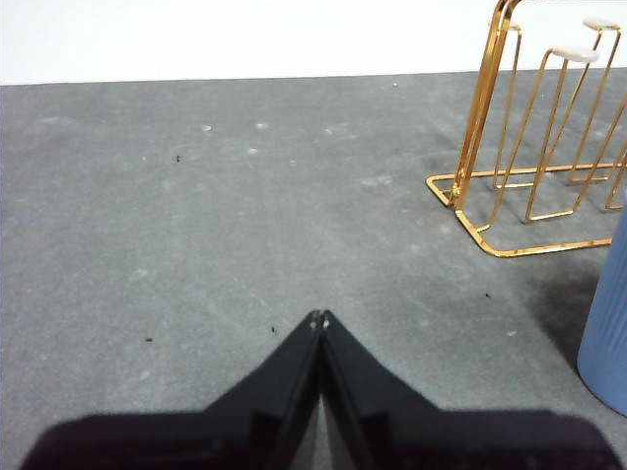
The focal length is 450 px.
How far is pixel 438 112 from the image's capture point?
23.43 inches

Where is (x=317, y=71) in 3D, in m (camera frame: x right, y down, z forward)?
(0.007, -0.261, 0.715)

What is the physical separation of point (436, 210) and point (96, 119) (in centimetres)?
40.8

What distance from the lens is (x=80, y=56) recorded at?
63.4 centimetres

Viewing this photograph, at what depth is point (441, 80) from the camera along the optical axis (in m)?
0.710

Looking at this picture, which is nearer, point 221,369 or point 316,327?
point 316,327

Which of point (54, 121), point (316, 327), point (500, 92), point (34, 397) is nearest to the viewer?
point (316, 327)

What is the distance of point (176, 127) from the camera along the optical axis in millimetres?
525

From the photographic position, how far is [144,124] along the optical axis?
1.737ft

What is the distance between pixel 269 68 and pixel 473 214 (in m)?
0.442

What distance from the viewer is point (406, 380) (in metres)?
0.248

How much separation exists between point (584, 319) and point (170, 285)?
0.273m

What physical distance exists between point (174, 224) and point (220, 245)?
49mm

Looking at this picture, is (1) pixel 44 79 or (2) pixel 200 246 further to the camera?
(1) pixel 44 79

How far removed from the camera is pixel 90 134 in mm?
500

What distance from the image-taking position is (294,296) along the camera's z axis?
299mm

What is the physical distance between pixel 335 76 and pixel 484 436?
0.718 meters

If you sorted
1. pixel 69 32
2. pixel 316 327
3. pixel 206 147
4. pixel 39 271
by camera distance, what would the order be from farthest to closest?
pixel 69 32 > pixel 206 147 > pixel 39 271 > pixel 316 327

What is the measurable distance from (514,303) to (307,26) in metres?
0.539

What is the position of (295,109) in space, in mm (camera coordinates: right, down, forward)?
(-24, -164, 588)

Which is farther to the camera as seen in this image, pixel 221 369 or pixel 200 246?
pixel 200 246

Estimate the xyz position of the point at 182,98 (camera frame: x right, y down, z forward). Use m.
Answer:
(-0.176, -0.185, 0.608)

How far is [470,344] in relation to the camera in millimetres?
270
